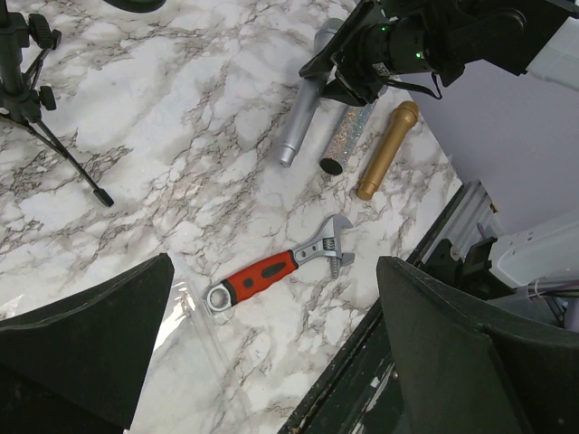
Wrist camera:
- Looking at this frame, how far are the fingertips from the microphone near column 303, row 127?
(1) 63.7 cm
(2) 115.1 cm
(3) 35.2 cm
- 3
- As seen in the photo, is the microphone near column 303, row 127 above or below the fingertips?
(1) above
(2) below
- 1
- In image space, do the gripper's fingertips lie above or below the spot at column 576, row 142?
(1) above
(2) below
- 2
